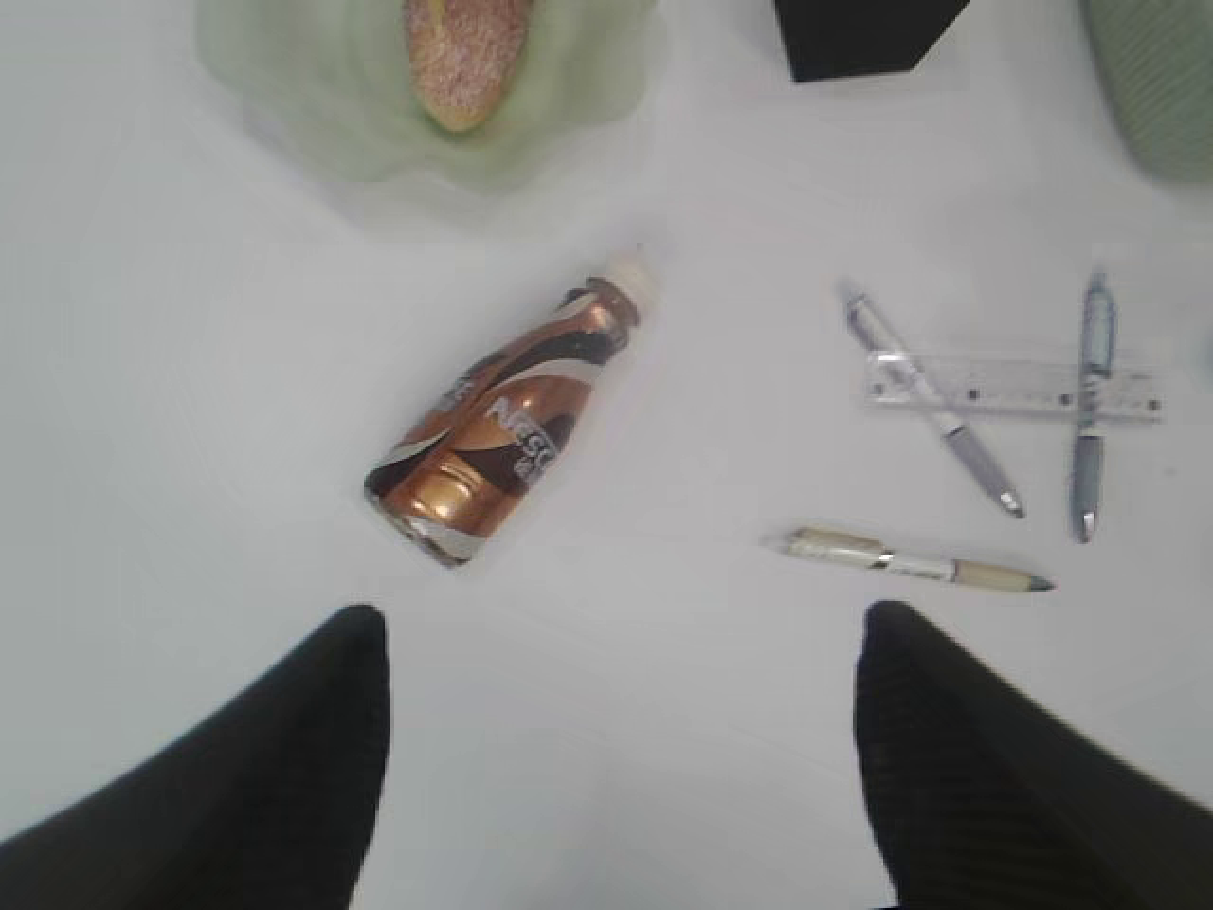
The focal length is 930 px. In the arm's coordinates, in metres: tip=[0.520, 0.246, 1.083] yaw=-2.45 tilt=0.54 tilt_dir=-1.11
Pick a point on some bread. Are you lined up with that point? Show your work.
Bread: at (465, 42)
Spot straight below the gripper: (522, 598)
Offset right in the picture ≈ -0.034 m
Offset up in the picture ≈ 0.251 m
Picture right, in the arm's axes = (cos(yaw), sin(yaw)) = (cos(-2.45), sin(-2.45)) = (-0.770, -0.638)
Picture up, in the arm's axes = (-sin(yaw), cos(yaw)) = (0.638, -0.770)
Move = offset right × picture right + offset up × picture up = -0.034 × (-0.770, -0.638) + 0.251 × (0.638, -0.770) = (0.186, -0.172) m
Goal = tip + move = (0.520, 0.246) + (0.186, -0.172) = (0.706, 0.074) m
Distance to move = √(0.186² + (-0.172)²) = 0.253 m
Lined up (within 0.02 m)? 0.253 ≥ 0.02, so no
